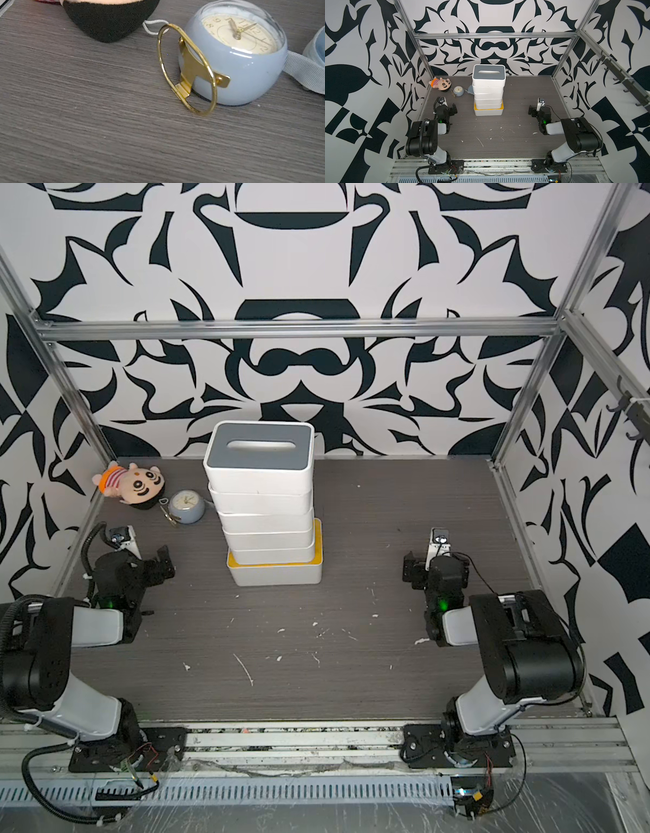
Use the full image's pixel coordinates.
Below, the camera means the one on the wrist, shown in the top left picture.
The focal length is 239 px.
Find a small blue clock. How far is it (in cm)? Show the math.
Location: (237, 56)
Endpoints: (201, 7), (248, 102)
Size in the image = √((248 - 201)² + (102 - 7)²) = 106 px
True size ≈ 8.4 cm
Distance from the camera = focal length · true size / size in the image = 239 · 8.4 / 106 = 18.9 cm
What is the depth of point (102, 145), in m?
0.18
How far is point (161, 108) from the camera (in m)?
0.21
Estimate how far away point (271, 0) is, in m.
0.33
